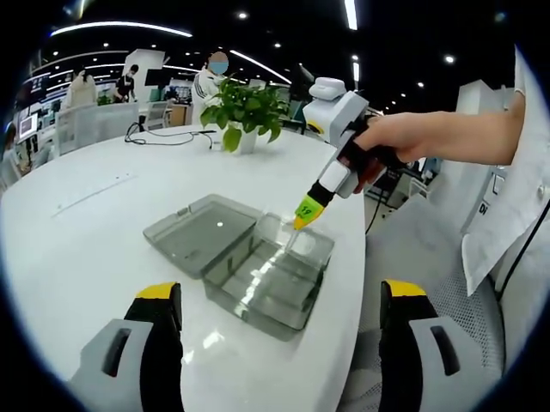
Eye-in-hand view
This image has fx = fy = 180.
Distance of pixel (126, 158) from the lens? Give it in m.
around 0.441m

the depth at pixel (207, 268)? Give it in m.
around 0.175m

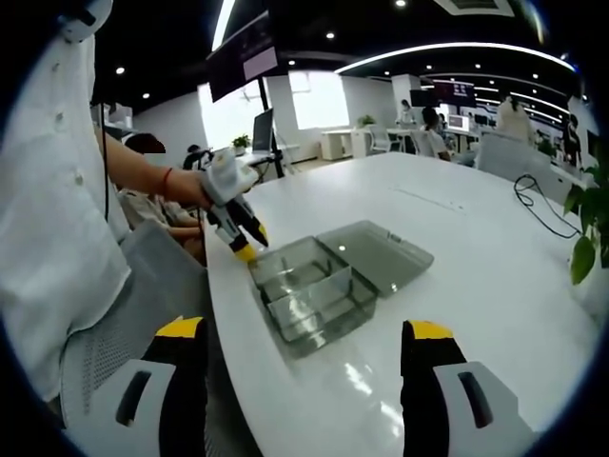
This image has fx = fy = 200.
Distance of pixel (381, 97) from the lens? Give it in m.
around 5.108m

the depth at pixel (402, 273)? Give it in m.
around 0.245m

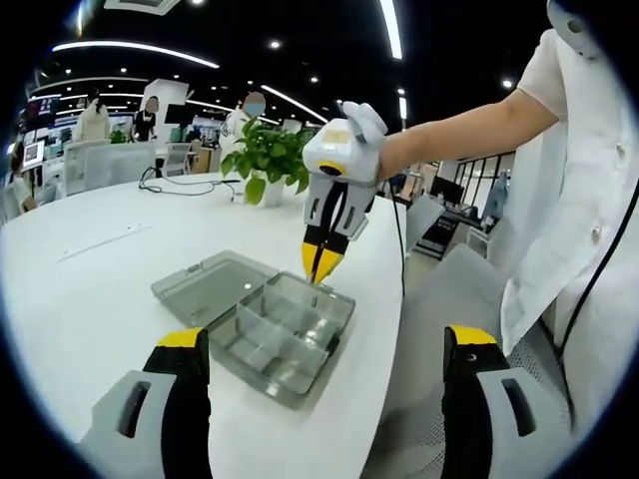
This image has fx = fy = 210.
Distance of pixel (445, 282) from the lens? Give it in m.
around 0.299m

the depth at pixel (479, 193)? Give it in m.
around 3.798m

